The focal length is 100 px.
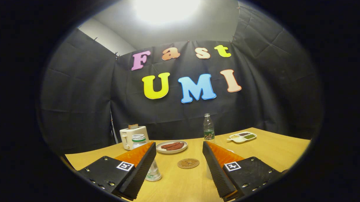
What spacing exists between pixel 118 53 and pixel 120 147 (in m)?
1.695

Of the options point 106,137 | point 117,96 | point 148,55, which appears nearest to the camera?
point 106,137

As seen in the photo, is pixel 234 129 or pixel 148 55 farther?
pixel 148 55

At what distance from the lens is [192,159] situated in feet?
1.008

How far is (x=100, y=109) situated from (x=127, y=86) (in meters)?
0.427

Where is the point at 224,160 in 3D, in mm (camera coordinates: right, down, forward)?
(48, 75, 77)

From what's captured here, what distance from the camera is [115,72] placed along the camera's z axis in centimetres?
97.0

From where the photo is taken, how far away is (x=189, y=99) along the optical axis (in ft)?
2.898

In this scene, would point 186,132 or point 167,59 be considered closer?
point 186,132

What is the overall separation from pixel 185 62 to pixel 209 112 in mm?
681

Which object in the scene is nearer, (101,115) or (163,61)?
(101,115)

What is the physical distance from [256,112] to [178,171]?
938 mm

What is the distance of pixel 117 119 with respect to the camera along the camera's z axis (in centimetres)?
85.6

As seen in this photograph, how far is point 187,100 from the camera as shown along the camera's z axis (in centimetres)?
88.1

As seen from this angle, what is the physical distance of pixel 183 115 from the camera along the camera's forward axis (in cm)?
84.4

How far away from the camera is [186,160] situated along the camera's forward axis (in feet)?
0.982

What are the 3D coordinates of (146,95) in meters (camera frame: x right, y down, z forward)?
(-0.339, -0.063, 0.927)

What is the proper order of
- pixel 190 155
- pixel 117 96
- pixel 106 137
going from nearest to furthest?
pixel 190 155
pixel 106 137
pixel 117 96

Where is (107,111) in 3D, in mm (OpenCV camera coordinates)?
(-788, 123, 824)

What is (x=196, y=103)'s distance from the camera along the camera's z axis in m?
0.867

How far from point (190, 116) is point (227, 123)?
1.206 ft

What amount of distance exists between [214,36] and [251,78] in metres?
0.905

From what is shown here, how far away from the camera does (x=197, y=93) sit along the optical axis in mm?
892
